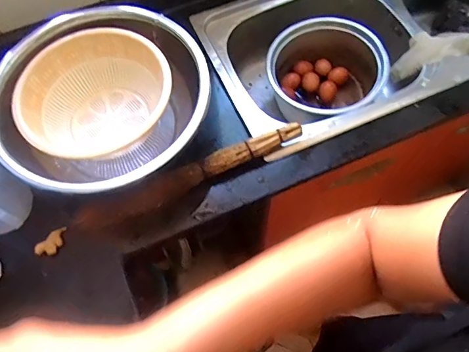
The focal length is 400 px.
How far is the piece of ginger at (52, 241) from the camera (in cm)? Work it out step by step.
Endpoints: (35, 254), (66, 227)
Actual span ≈ 6.7 cm
Span in pixels = √((66 − 35)² + (254 − 227)²) = 41 px
Distance = focal length × actual span / span in pixels = 400 × 6.7 / 41 = 65.4 cm
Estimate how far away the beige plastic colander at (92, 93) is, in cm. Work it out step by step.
Endpoints: (12, 93), (171, 93)
Actual span ≈ 28.0 cm
Span in pixels = 171 − 12 = 159 px
Distance = focal length × actual span / span in pixels = 400 × 28.0 / 159 = 70.4 cm
